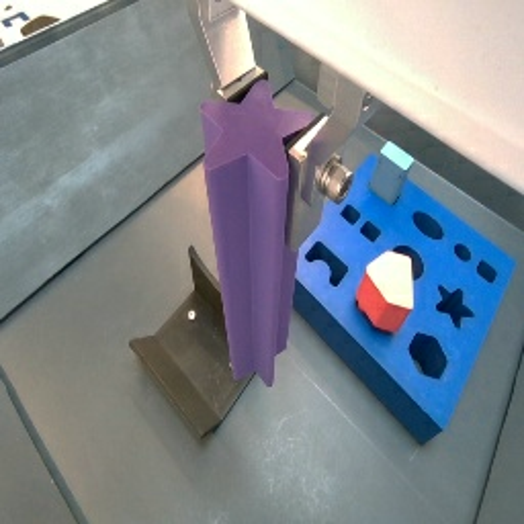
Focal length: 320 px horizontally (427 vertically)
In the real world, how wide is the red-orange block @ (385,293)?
Just about 57 mm.
